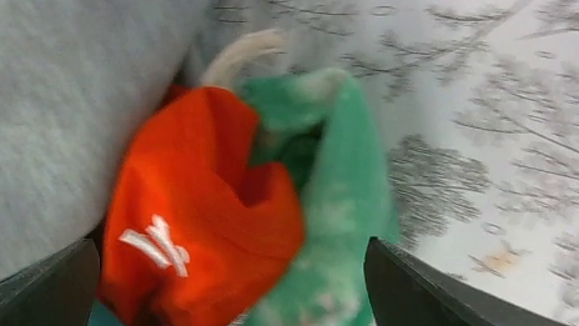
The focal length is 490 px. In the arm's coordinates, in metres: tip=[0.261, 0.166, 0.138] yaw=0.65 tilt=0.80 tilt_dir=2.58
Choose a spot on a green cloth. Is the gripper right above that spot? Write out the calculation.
Green cloth: at (338, 269)
Spot straight below the gripper: (254, 234)
Gap right in the picture: about 0.027 m
Gap up in the picture: about -0.019 m
Picture right, in the arm's axes = (cos(yaw), sin(yaw)) = (cos(0.65), sin(0.65)) = (0.796, 0.605)
Picture up, in the arm's axes = (-sin(yaw), cos(yaw)) = (-0.605, 0.796)
Move = gap right * picture right + gap up * picture up = 0.027 * (0.796, 0.605) + (-0.019) * (-0.605, 0.796) = (0.033, 0.001) m
New position = tip + move = (0.261, 0.166) + (0.033, 0.001) = (0.294, 0.167) m
Length of the move = sqrt(0.033^2 + 0.001^2) = 0.033 m
Lined up (within 0.02 m)? 0.033 >= 0.02, so no
